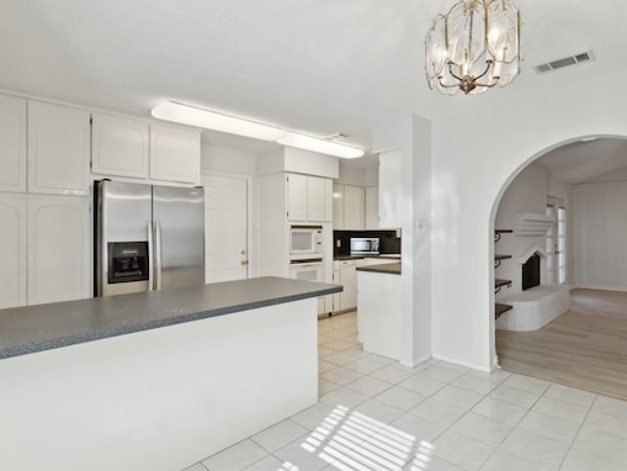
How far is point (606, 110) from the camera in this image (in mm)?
2606

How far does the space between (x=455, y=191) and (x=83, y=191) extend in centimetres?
334

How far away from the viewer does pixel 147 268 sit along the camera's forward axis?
3507mm

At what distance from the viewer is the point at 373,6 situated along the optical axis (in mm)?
1836

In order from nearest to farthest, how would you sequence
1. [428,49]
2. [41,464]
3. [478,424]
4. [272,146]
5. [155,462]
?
[428,49], [41,464], [155,462], [478,424], [272,146]

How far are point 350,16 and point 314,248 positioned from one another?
3633 millimetres

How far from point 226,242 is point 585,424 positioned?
4.12m

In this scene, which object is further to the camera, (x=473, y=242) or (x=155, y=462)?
(x=473, y=242)

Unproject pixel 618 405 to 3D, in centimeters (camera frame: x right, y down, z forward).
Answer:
(227, 126, 262)

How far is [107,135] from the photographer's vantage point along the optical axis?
344 centimetres

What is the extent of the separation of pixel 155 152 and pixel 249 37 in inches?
76.0

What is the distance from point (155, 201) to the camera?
356cm

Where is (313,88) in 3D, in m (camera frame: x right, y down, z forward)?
(0.01, -1.16, 2.92)

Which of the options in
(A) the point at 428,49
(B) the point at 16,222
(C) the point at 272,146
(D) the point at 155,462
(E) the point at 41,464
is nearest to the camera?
(A) the point at 428,49

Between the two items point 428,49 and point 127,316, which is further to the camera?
point 127,316

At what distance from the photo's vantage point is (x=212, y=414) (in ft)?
7.45

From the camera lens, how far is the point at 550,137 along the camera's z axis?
2.90 meters

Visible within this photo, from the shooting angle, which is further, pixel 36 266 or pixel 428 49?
pixel 36 266

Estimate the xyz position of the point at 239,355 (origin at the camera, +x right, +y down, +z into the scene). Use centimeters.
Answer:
(-46, 76, 241)

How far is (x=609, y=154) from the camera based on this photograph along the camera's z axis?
5.81m

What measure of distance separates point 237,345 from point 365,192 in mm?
4472

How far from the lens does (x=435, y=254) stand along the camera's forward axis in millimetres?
3700

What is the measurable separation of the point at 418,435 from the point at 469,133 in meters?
2.61
